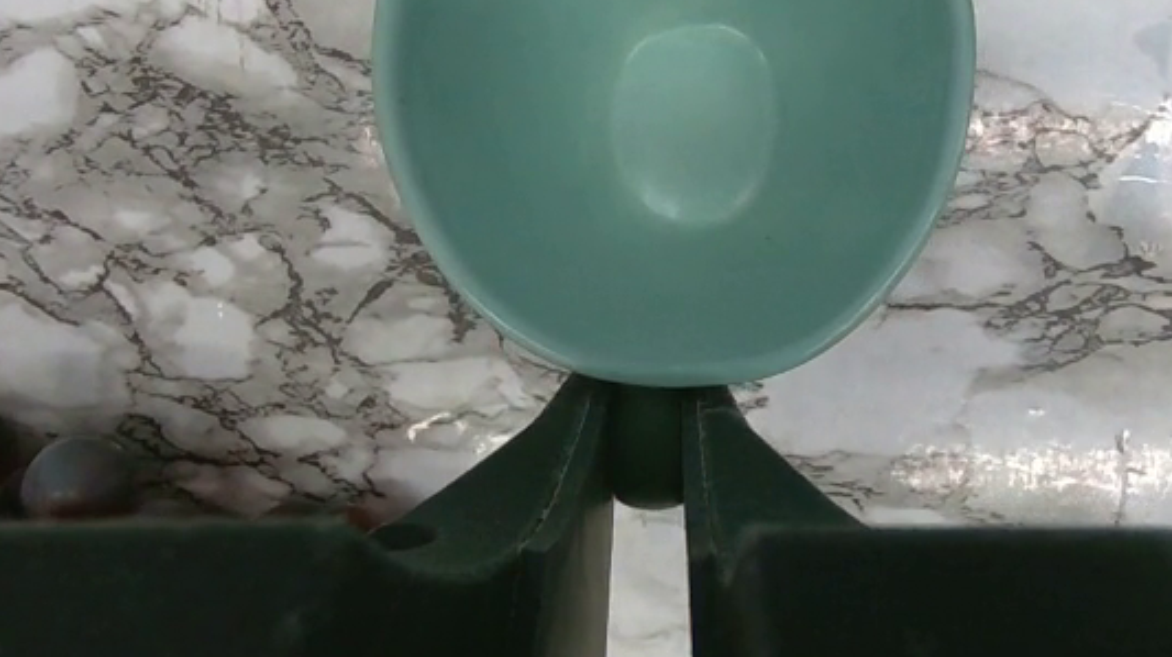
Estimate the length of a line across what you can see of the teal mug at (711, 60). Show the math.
Real span ≈ 8.4 cm
Edges: (374, 60), (970, 60)
Apparent span = 970 - 374 = 596 px
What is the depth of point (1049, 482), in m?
0.20
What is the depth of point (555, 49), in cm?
15.7
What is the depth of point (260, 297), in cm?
20.9
